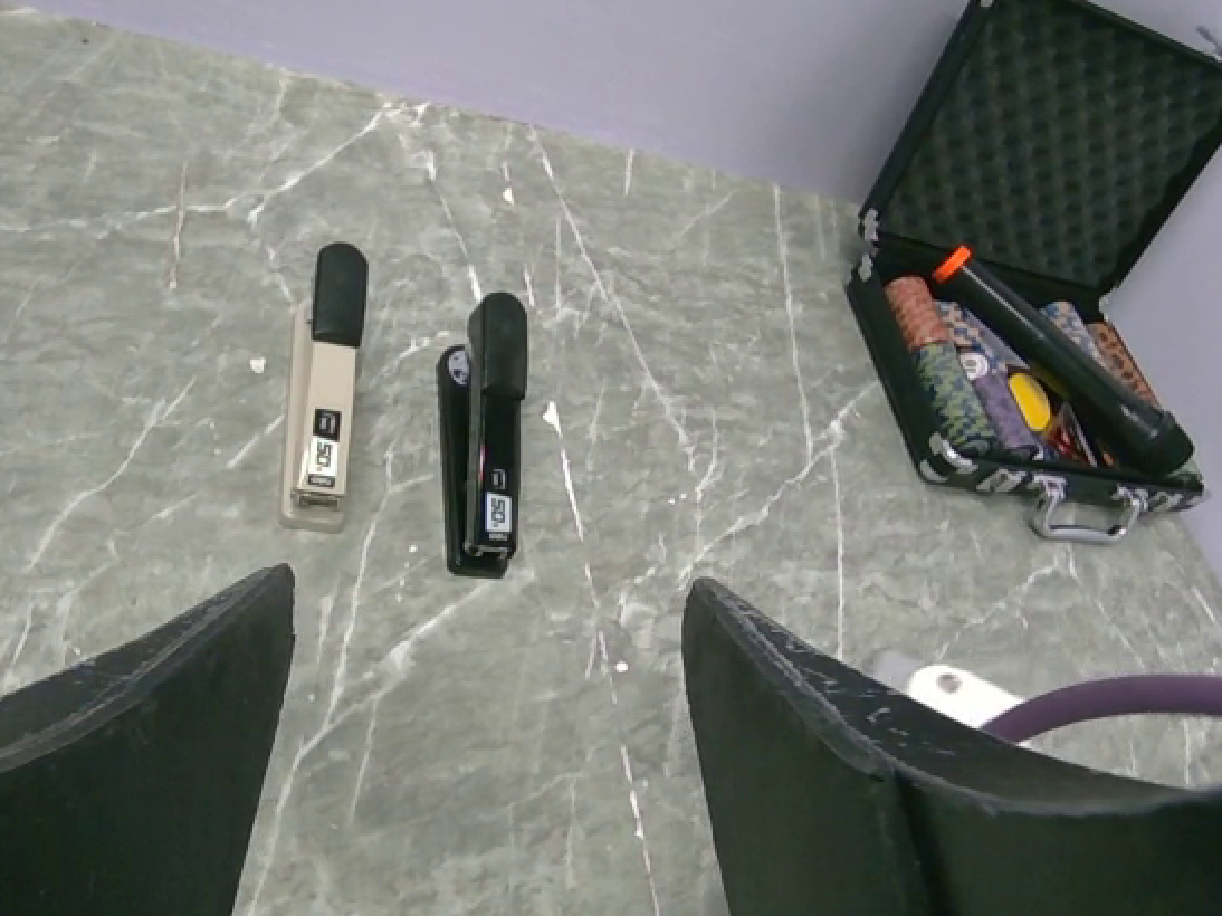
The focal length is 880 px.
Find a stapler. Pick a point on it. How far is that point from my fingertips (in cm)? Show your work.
Where the fingertips would meet: at (487, 590), depth ≈ 14.9 cm
Stapler: at (329, 329), depth ≈ 44.4 cm
Forward = object depth - fingertip depth = 44.4 - 14.9 = 29.5 cm
Right of the fingertips ≈ -9.2 cm
Down from the fingertips ≈ -9.7 cm
Distance = √(forward² + right² + down²) = √(29.5² + (-9.2)² + (-9.7)²) = 32.4 cm
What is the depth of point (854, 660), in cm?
53.2
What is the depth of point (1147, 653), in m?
0.641
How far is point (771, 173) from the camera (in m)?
0.777
